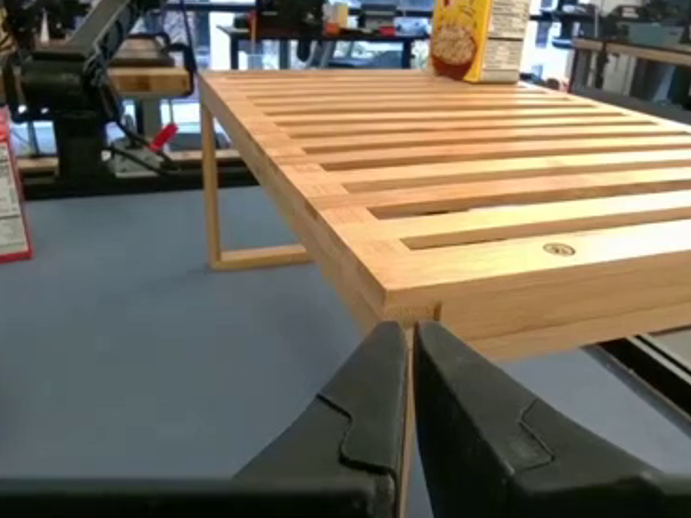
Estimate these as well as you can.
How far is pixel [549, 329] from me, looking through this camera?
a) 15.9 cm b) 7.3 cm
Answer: a) 15.9 cm
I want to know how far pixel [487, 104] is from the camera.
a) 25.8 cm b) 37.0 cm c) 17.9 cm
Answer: b) 37.0 cm
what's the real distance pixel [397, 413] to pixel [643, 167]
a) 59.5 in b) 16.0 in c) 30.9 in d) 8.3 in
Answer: d) 8.3 in
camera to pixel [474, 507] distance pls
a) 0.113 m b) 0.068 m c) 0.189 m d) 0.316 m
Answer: b) 0.068 m
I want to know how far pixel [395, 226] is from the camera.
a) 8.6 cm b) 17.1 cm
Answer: b) 17.1 cm
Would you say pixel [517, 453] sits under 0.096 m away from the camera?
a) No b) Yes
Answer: b) Yes
